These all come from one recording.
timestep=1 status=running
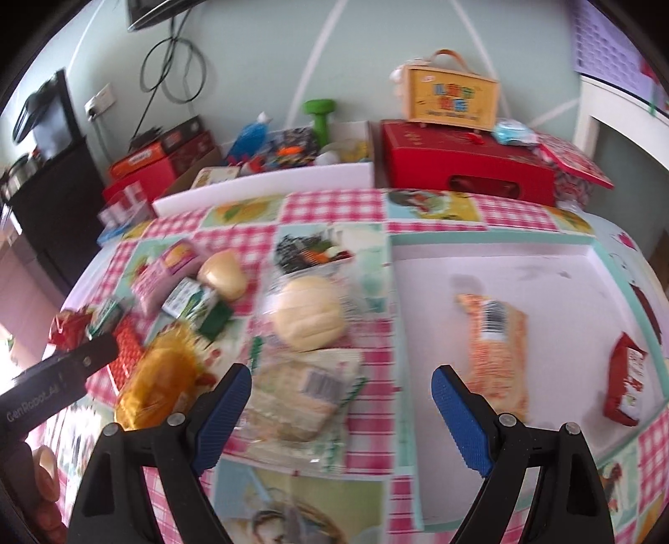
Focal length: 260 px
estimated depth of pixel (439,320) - 200 millimeters.
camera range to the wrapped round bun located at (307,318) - 180 millimeters.
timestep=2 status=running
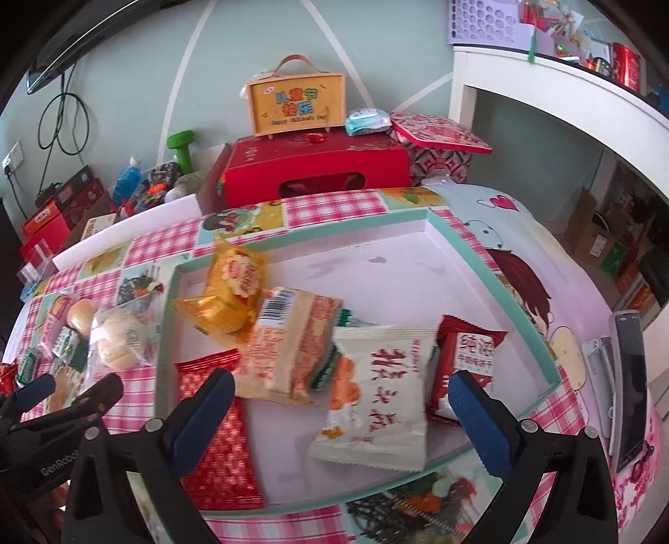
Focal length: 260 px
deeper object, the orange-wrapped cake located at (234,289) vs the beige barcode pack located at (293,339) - The orange-wrapped cake.
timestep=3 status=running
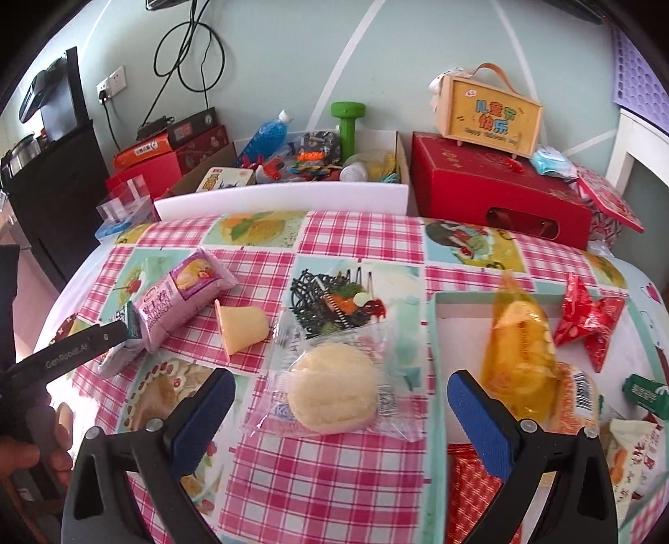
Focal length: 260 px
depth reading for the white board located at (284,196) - 314 millimeters.
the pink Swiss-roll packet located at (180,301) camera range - 195 millimeters.
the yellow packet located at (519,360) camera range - 131 millimeters.
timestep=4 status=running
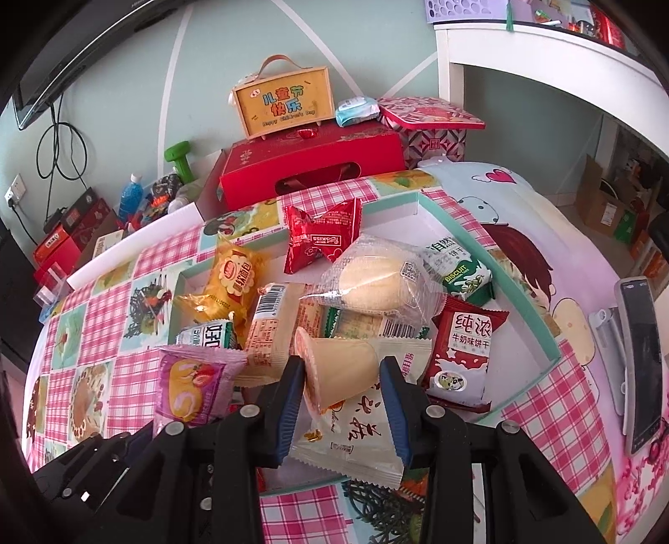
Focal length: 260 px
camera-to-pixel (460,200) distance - 291 millimeters.
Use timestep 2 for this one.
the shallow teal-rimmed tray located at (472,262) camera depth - 231 millimeters.
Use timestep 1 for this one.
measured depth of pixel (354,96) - 482 millimeters.
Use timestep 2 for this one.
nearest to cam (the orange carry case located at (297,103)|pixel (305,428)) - Pixel (305,428).
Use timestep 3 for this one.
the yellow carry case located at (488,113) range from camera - 332 millimeters.
